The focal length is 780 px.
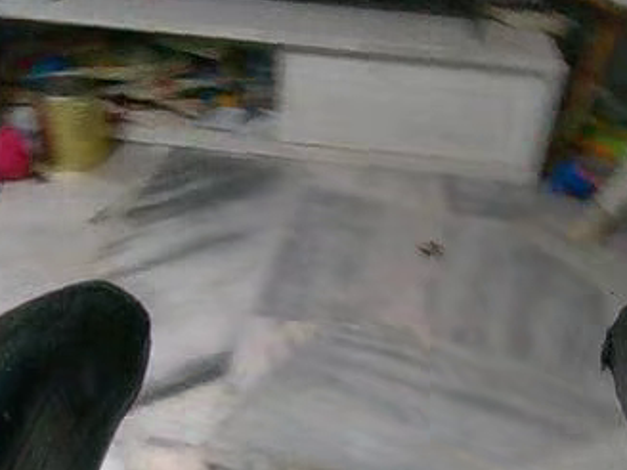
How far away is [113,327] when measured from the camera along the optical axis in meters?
0.091

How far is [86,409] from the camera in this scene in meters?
0.081

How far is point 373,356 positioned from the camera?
3.823ft

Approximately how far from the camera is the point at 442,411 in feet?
3.537

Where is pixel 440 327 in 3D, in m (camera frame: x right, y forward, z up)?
(0.203, 1.224, -0.149)

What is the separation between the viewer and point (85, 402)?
0.265 ft

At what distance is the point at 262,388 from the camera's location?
1.101 metres

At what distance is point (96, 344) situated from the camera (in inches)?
3.38

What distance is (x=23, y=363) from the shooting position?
0.074 metres

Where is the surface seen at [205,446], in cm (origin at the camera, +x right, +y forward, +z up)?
(-14.4, 101.2, -28.2)

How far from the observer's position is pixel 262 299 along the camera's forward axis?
4.159 feet
